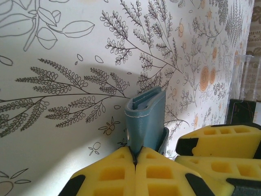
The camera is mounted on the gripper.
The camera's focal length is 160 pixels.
> Quick one: lateral offset from the jaws to the table cover seen at <61, 49>? Give it in centimetres. Roughly is fine.
left: 4 centimeters
> Suppose you drive the end effector forward by 4 centimeters. Would you still come up short of the table cover seen at <61, 49>? Write 1 for yes and 0 for no.
0
> Quick one: in the hand's frame, is the table cover seen at <61, 49> up or down from the tool line, and how far? Give it in centimetres. Roughly is fine.
up: 6 centimeters
